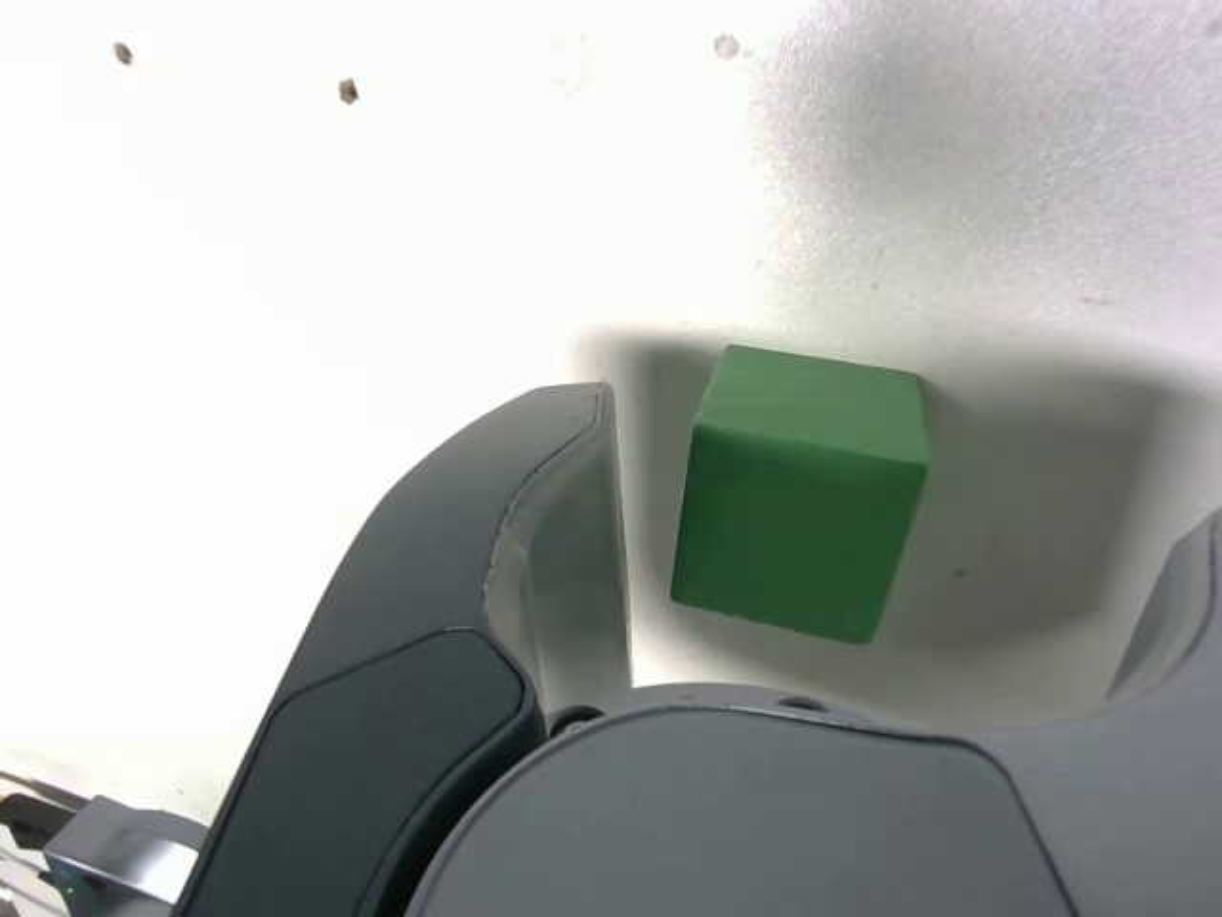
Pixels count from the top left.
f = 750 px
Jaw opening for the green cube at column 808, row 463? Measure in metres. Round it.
0.04 metres.
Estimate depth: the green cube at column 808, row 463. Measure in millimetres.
125 millimetres.
